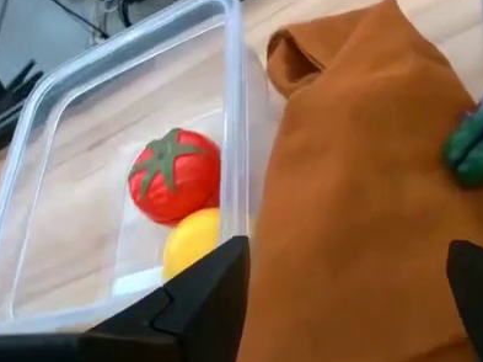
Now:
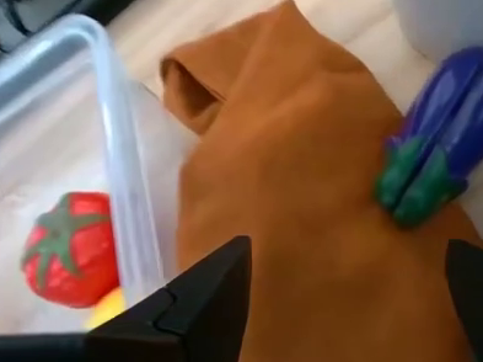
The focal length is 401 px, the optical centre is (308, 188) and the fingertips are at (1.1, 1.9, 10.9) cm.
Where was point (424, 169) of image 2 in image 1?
out of view
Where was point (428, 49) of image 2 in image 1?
out of view
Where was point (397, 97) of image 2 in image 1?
[473, 91]
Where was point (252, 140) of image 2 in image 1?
[346, 95]
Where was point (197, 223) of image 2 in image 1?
[291, 148]
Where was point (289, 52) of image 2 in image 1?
[387, 34]
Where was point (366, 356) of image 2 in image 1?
[413, 280]
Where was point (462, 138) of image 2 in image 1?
out of view
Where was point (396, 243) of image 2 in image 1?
[455, 197]
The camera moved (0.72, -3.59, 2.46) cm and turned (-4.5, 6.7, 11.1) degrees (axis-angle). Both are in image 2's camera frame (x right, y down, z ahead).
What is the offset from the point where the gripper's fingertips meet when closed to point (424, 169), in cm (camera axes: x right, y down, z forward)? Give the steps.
Match in image 1: out of view, so can't triangulate
Depth ~ 13.0 cm
Right of the camera = (x - centre x) * depth / focal length = (424 - 308) * 13.0 / 401 = 3.8 cm
Down from the camera = (y - centre y) * depth / focal length = (169 - 188) * 13.0 / 401 = -0.6 cm
From the fingertips = (right, down, depth) - fingertips = (3.8, -0.6, 13.0) - (1.1, 1.9, 10.9) = (2.7, -2.5, 2.1) cm
Would closing now pinch that exact spot? no
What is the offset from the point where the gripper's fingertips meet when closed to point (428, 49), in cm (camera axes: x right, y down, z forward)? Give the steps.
Match in image 1: out of view, so can't triangulate
Depth ~ 17.3 cm
Right of the camera = (x - centre x) * depth / focal length = (428 - 308) * 17.3 / 401 = 5.2 cm
Down from the camera = (y - centre y) * depth / focal length = (49 - 188) * 17.3 / 401 = -6.0 cm
From the fingertips = (right, down, depth) - fingertips = (5.2, -6.0, 17.3) - (1.1, 1.9, 10.9) = (4.1, -7.9, 6.4) cm
Would closing now pinch that exact spot? no
